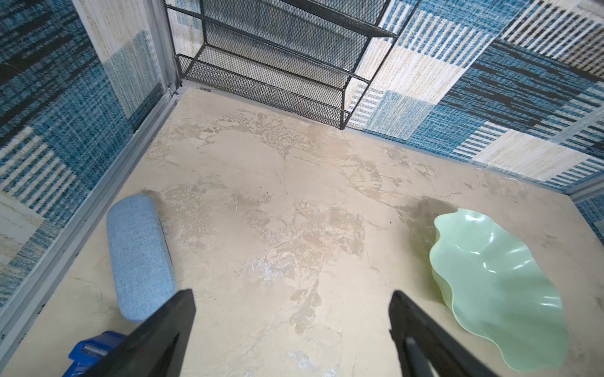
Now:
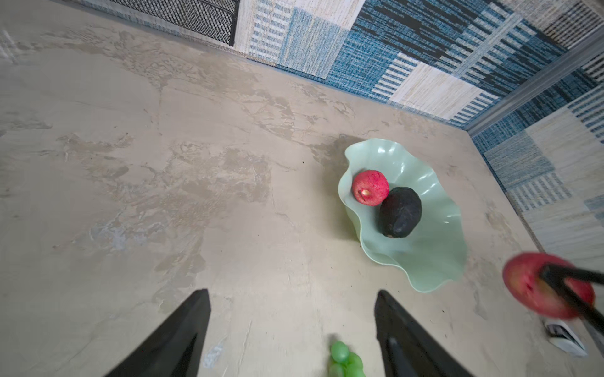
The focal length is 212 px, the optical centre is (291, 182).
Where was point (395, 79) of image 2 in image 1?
[480, 142]
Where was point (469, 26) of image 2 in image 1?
[571, 101]
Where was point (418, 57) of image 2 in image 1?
[508, 125]
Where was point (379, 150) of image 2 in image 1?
[467, 219]
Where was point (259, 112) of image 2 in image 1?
[353, 174]
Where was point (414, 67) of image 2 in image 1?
[503, 133]
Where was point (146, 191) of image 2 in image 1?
[281, 237]
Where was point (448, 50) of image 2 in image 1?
[545, 120]
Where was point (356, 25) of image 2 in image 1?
[443, 101]
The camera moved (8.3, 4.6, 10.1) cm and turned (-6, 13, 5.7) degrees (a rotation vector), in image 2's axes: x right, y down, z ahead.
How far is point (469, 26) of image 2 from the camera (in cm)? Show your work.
Match in image 1: (571, 101)
Lens distortion: small, but non-square pixels can throw off triangulation
Depth by eye ≈ 47.3 cm
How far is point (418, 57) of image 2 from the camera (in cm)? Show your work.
Match in image 1: (508, 125)
Lens distortion: small, but non-square pixels can throw off triangulation
Depth by eye ≈ 51.8 cm
